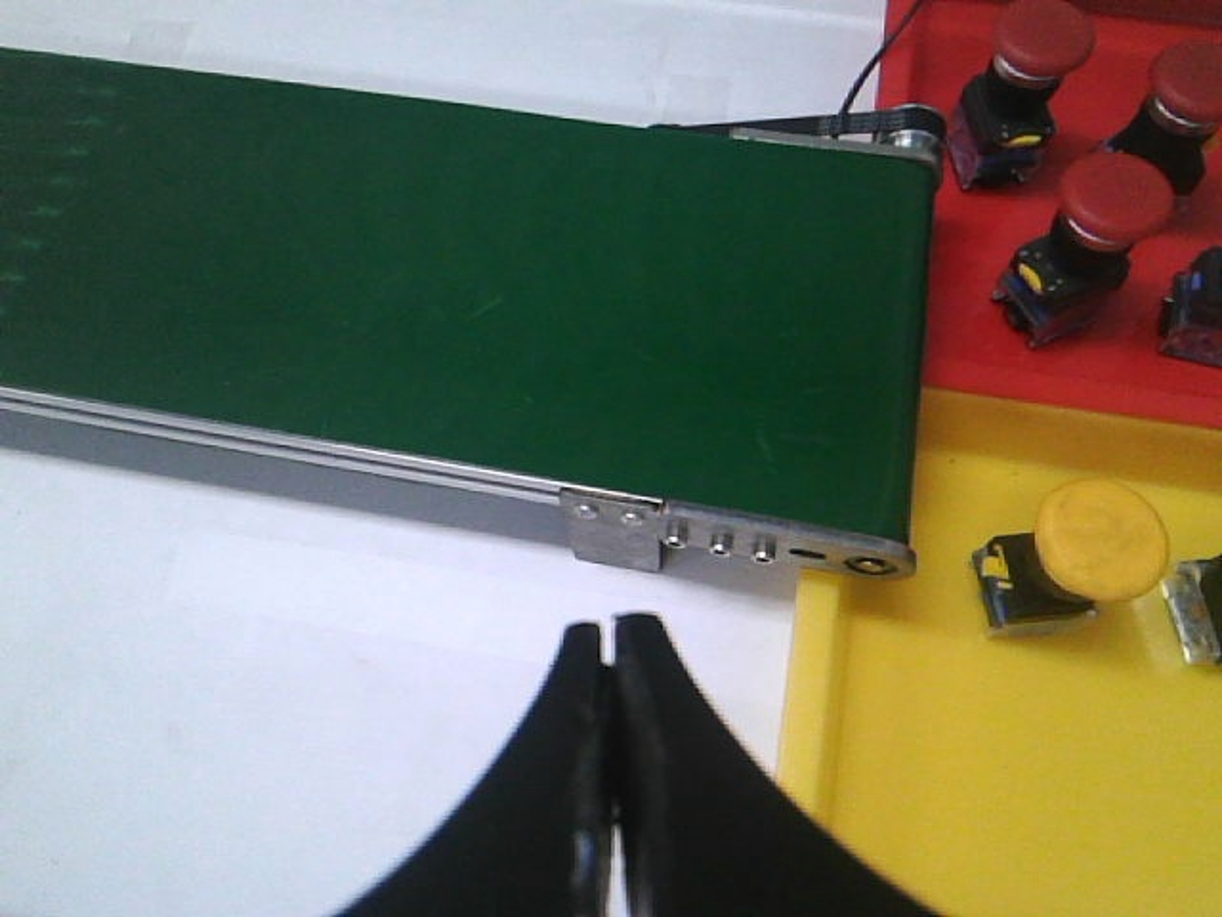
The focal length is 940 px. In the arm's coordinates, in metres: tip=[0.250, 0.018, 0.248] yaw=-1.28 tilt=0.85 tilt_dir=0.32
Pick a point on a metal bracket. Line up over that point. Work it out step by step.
Metal bracket: at (613, 526)
Going straight down, the gripper lands at: (649, 853)
Offset right in the picture ~ -0.008 m
Offset up in the picture ~ 0.098 m
Picture right, in the arm's axes = (cos(yaw), sin(yaw)) = (cos(-1.28), sin(-1.28)) = (0.287, -0.958)
Picture up, in the arm's axes = (-sin(yaw), cos(yaw)) = (0.958, 0.287)
Move = offset right * picture right + offset up * picture up = -0.008 * (0.287, -0.958) + 0.098 * (0.958, 0.287) = (0.092, 0.036) m
New position = tip + move = (0.250, 0.018) + (0.092, 0.036) = (0.342, 0.054) m
Length of the move = sqrt(0.092**2 + 0.036**2) = 0.099 m
Lined up already (within 0.02 m)? 0.099 >= 0.02, so no
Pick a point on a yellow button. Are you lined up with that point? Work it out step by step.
Yellow button: at (1100, 539)
Going straight down, the gripper lands at: (649, 853)
Offset right in the picture ~ 0.137 m
Offset up in the picture ~ 0.078 m
Picture right, in the arm's axes = (cos(yaw), sin(yaw)) = (cos(-1.28), sin(-1.28)) = (0.287, -0.958)
Picture up, in the arm's axes = (-sin(yaw), cos(yaw)) = (0.958, 0.287)
Move = offset right * picture right + offset up * picture up = 0.137 * (0.287, -0.958) + 0.078 * (0.958, 0.287) = (0.114, -0.109) m
New position = tip + move = (0.250, 0.018) + (0.114, -0.109) = (0.364, -0.091) m
Length of the move = sqrt(0.114**2 + (-0.109)**2) = 0.158 m
Lined up (within 0.02 m)? 0.158 >= 0.02, so no
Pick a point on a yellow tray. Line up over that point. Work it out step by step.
Yellow tray: at (1012, 774)
Going straight down, the gripper lands at: (649, 853)
Offset right in the picture ~ 0.125 m
Offset up in the picture ~ 0.024 m
Picture right, in the arm's axes = (cos(yaw), sin(yaw)) = (cos(-1.28), sin(-1.28)) = (0.287, -0.958)
Picture up, in the arm's axes = (-sin(yaw), cos(yaw)) = (0.958, 0.287)
Move = offset right * picture right + offset up * picture up = 0.125 * (0.287, -0.958) + 0.024 * (0.958, 0.287) = (0.059, -0.113) m
New position = tip + move = (0.250, 0.018) + (0.059, -0.113) = (0.309, -0.095) m
Length of the move = sqrt(0.059**2 + (-0.113)**2) = 0.127 m
Lined up already (within 0.02 m)? 0.127 >= 0.02, so no
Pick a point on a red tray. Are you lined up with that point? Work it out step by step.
Red tray: at (1110, 367)
Going straight down, the gripper lands at: (649, 853)
Offset right in the picture ~ 0.193 m
Offset up in the picture ~ 0.178 m
Picture right, in the arm's axes = (cos(yaw), sin(yaw)) = (cos(-1.28), sin(-1.28)) = (0.287, -0.958)
Picture up, in the arm's axes = (-sin(yaw), cos(yaw)) = (0.958, 0.287)
Move = offset right * picture right + offset up * picture up = 0.193 * (0.287, -0.958) + 0.178 * (0.958, 0.287) = (0.226, -0.134) m
New position = tip + move = (0.250, 0.018) + (0.226, -0.134) = (0.476, -0.116) m
Length of the move = sqrt(0.226**2 + (-0.134)**2) = 0.263 m
Lined up (within 0.02 m)? 0.263 >= 0.02, so no
